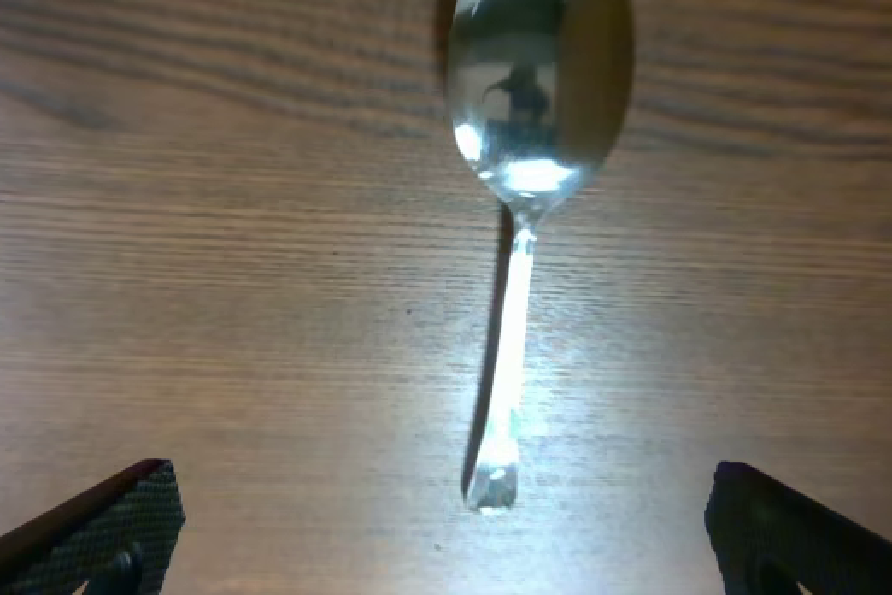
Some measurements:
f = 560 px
In this wrist-camera image, is the spoon at pixel <539, 58> closer to the camera than the shiny metal handle at pixel <494, 483> or farther from it?
a: farther
b: closer
b: closer

What sideways direction in this view does the spoon at pixel <539, 58> need to be moved for it to be in line with the gripper?
a: right
b: left
b: left

Relative to the photo, should the shiny metal handle at pixel <494, 483> be pushed down or up so it arrives at the spoon at pixel <539, 58>?
a: down
b: up
b: up

